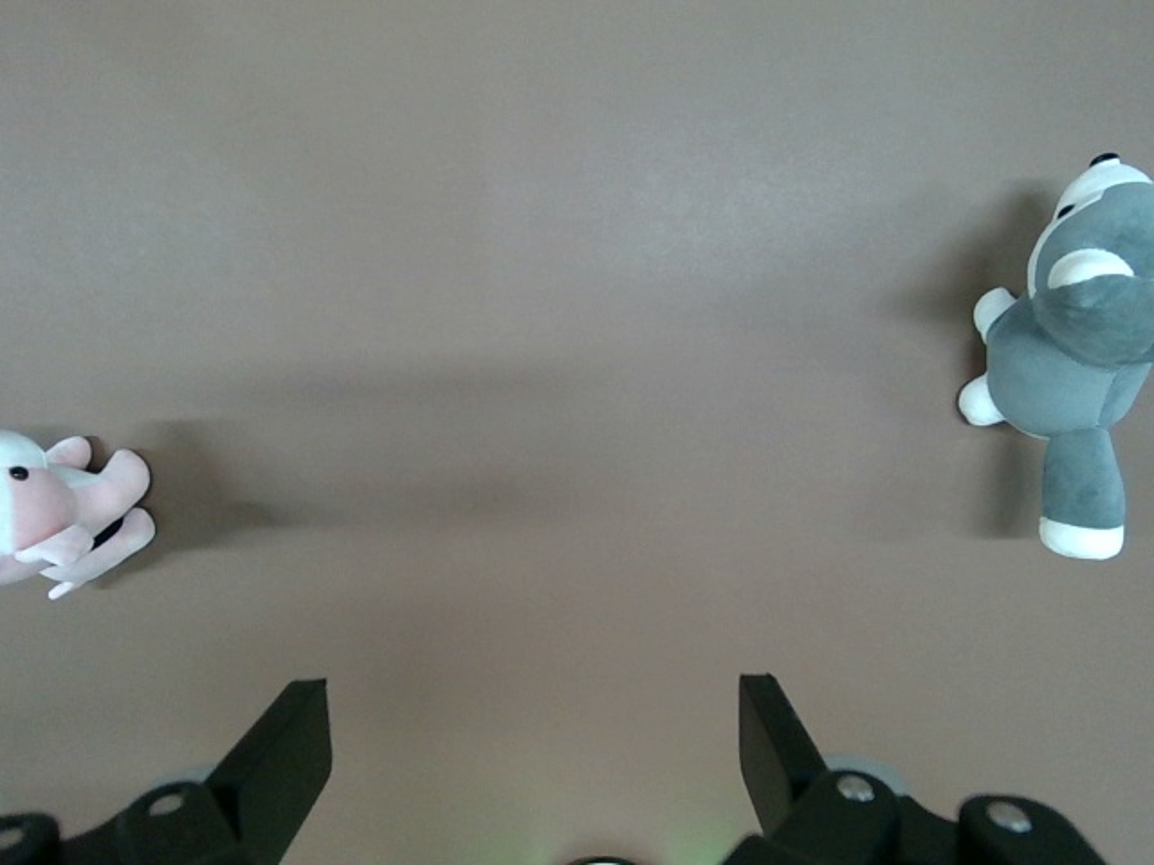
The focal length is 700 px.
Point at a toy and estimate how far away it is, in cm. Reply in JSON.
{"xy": [69, 521], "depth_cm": 51.9}
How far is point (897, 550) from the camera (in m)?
0.614
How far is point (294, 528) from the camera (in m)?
0.629
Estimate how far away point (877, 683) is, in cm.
64.2
